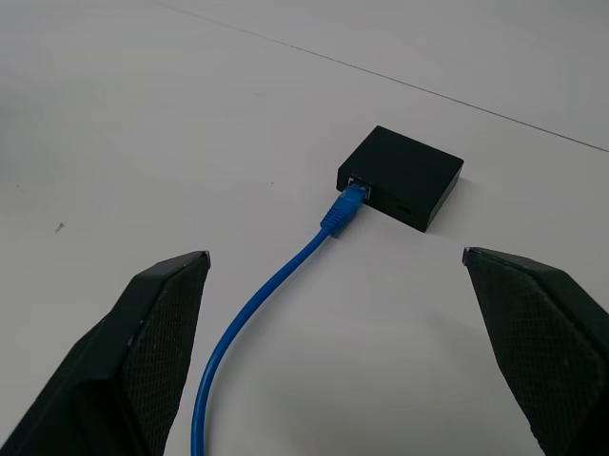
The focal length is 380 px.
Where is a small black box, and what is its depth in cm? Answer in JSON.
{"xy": [411, 176], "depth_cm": 18.9}
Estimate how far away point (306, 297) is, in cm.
16.5
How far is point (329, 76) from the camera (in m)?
0.284
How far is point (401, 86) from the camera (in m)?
0.272
